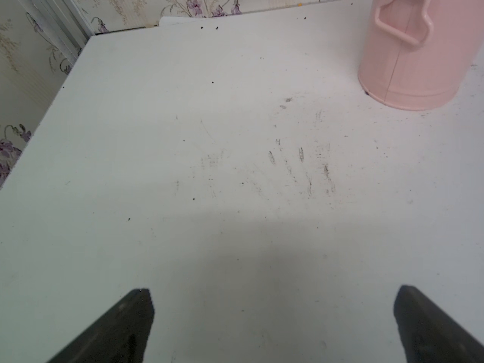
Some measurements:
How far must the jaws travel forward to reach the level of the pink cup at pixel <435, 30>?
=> 12.7 cm.
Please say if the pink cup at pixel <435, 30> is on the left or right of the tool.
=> Right.
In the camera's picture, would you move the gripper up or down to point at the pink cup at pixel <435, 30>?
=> Up.
